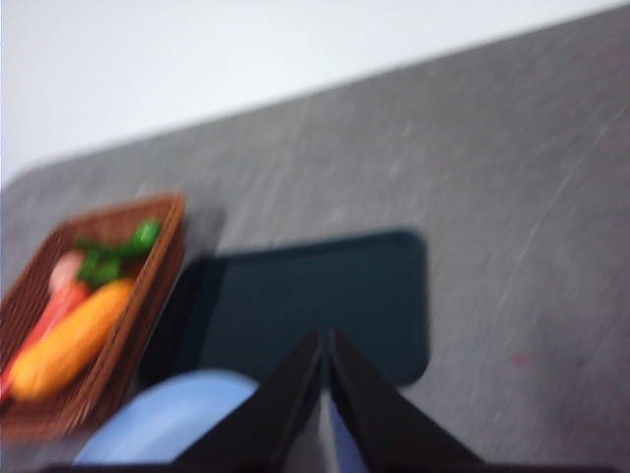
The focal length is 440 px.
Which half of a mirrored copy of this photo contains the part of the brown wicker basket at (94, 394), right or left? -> right
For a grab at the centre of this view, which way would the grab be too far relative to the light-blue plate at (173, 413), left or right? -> right
